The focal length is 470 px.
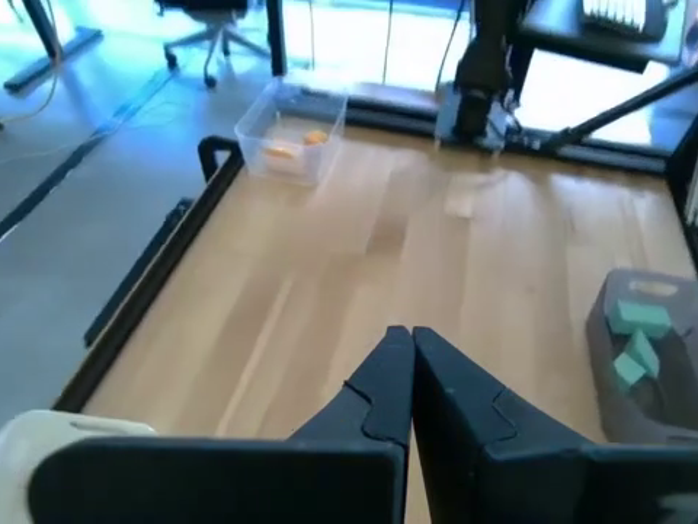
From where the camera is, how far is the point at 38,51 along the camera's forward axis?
9.580 ft

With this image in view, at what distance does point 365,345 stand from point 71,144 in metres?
2.289

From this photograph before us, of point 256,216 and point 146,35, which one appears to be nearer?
point 256,216

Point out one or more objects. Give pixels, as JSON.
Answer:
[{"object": "clear tray", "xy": [263, 122]}]

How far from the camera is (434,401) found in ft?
0.255

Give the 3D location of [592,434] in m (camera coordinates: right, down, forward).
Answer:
(0.268, 0.189, 0.502)

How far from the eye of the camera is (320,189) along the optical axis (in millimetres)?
760

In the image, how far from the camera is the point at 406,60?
2.894m

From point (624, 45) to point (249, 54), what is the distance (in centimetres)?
247.9

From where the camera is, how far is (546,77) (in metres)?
1.134

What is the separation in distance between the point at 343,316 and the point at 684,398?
1.363ft

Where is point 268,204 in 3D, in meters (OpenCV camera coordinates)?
(-0.124, -0.088, 0.732)

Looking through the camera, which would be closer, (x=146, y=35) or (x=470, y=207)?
(x=470, y=207)

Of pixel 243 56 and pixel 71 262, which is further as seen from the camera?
pixel 243 56

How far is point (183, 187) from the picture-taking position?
2079 millimetres

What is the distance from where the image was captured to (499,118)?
2.781ft

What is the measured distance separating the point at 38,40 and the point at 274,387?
347.0 centimetres

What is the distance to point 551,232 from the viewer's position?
710mm
